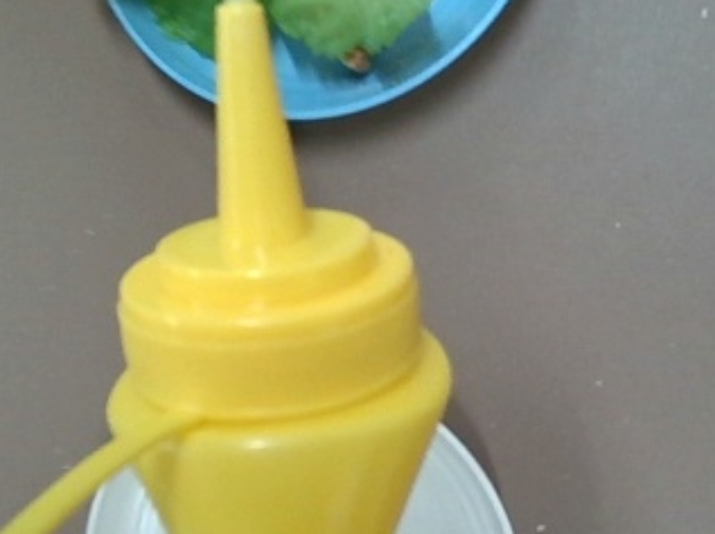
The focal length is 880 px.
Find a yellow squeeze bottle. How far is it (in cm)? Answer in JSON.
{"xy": [269, 316], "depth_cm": 9.9}
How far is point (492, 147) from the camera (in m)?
0.355
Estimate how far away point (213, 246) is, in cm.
10.8
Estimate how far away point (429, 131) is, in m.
0.359
